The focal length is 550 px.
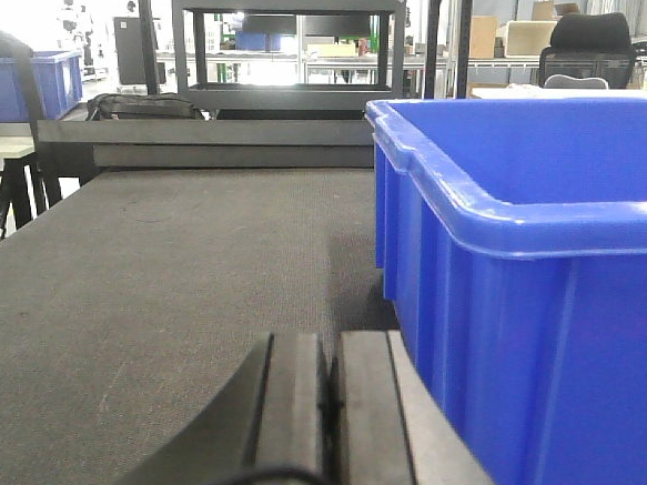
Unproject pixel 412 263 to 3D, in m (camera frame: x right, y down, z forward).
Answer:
(0.056, 0.013, 0.350)

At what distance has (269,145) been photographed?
947 millimetres

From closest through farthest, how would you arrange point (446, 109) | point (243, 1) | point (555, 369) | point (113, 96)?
point (555, 369)
point (446, 109)
point (113, 96)
point (243, 1)

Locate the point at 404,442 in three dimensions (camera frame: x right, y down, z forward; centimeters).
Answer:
(1.1, 2.7, 7.6)

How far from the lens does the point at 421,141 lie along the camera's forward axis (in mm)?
325

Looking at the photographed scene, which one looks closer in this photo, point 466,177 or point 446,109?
point 466,177

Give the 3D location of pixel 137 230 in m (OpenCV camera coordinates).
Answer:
(-0.235, -0.016, 0.690)

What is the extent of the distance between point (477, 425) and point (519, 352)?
4.6cm

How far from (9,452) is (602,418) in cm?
32.4

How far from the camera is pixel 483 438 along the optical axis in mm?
251

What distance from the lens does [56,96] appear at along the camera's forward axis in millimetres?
1343

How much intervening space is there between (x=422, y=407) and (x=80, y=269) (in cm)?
56.6

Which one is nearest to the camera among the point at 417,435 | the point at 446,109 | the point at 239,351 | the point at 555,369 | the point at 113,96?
the point at 417,435

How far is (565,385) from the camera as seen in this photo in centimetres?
23.2

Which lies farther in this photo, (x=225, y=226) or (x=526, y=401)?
(x=225, y=226)

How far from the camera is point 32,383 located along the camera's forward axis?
39.8 cm

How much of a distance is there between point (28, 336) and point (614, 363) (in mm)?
427

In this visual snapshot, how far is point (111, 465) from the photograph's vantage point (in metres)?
0.327

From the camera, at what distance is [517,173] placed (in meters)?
0.527

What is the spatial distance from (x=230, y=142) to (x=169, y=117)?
49.7 centimetres

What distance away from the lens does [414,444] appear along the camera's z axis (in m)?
0.075

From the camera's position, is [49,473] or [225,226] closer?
[49,473]
